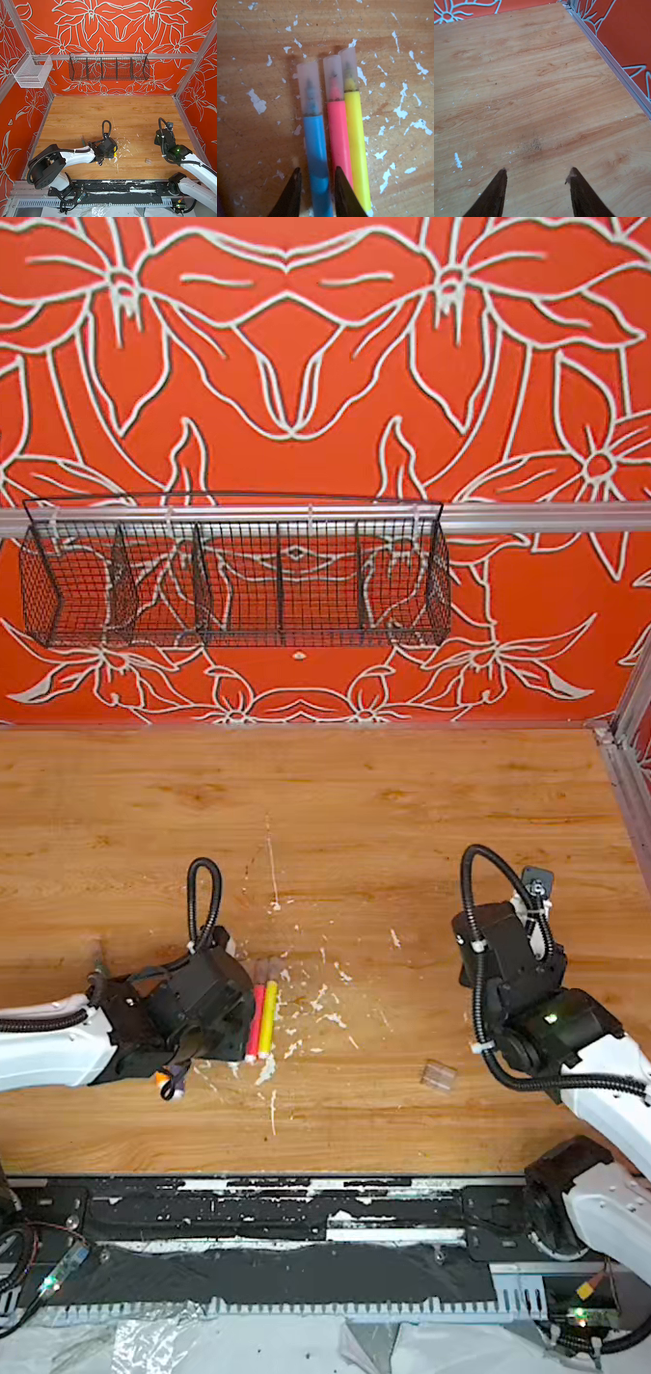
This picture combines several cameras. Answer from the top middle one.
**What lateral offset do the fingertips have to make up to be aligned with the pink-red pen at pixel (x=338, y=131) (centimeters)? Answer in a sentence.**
To be in line with the pink-red pen at pixel (x=338, y=131), the fingertips should slide 2.0 centimeters to the right.

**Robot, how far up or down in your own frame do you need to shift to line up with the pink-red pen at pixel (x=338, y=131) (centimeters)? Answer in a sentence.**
In the gripper frame, the vertical correction needed to align with the pink-red pen at pixel (x=338, y=131) is 2.4 centimeters up.

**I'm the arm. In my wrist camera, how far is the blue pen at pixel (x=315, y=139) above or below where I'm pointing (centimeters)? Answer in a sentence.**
In the gripper's frame, the blue pen at pixel (x=315, y=139) sits relative to its pointing line, up or down, at 2.2 centimeters up.

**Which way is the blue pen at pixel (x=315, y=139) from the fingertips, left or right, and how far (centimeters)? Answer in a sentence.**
The left-right offset of the blue pen at pixel (x=315, y=139) with respect to the end effector is 0.1 centimeters to the right.

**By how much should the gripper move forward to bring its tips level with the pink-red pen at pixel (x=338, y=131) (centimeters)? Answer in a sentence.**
Along the gripper's pointing direction, the pink-red pen at pixel (x=338, y=131) lies ahead of the fingertips by 1.8 centimeters.

